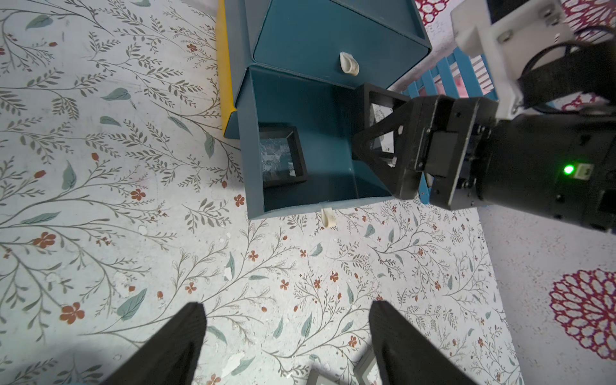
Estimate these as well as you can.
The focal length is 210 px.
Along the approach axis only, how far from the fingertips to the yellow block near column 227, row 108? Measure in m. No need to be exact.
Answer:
Approximately 0.24 metres.
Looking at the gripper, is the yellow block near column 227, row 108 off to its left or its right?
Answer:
The answer is left.
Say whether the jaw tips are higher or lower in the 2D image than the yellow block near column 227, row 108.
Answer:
The jaw tips are lower in the 2D image.
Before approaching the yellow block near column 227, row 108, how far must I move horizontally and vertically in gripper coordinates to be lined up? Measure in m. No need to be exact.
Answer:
Go 0.09 metres left and 0.05 metres up.
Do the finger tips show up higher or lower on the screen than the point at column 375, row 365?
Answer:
In the image, the finger tips appear higher than the point at column 375, row 365.
